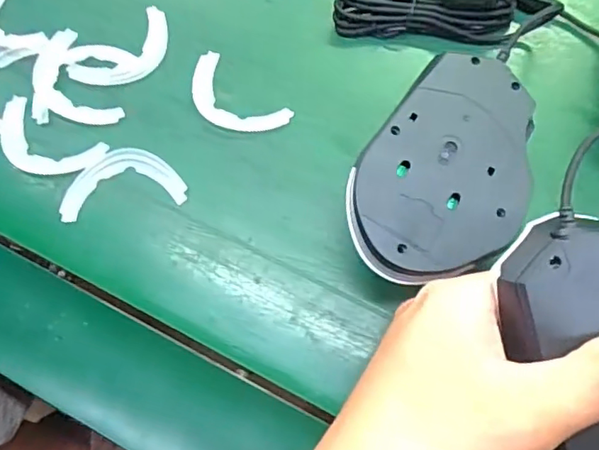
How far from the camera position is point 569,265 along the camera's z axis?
0.645 ft

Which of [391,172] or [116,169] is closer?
[391,172]

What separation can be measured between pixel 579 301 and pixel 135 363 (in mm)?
189

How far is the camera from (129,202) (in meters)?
0.296

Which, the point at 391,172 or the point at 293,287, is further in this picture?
the point at 293,287

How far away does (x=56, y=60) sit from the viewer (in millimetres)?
329

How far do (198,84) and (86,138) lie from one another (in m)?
0.069

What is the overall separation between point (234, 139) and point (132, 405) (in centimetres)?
14.5

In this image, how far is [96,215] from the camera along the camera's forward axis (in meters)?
0.297

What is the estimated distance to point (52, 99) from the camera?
322mm

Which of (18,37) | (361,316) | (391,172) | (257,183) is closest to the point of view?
(391,172)

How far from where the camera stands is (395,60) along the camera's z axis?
12.65 inches

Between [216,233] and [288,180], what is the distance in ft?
0.157

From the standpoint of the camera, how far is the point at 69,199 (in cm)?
30.0

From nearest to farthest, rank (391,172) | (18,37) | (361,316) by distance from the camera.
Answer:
(391,172), (361,316), (18,37)

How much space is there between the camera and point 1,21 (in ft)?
1.144

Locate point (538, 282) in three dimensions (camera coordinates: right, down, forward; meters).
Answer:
(0.083, 0.020, 0.194)

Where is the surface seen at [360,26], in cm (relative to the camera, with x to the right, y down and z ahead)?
(3.5, -11.5, 32.5)

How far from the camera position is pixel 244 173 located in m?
0.302

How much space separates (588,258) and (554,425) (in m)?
0.060

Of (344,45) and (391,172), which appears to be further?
(344,45)

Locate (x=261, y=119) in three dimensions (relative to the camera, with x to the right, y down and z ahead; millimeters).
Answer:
(-21, -58, 313)

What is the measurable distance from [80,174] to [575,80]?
0.914 ft
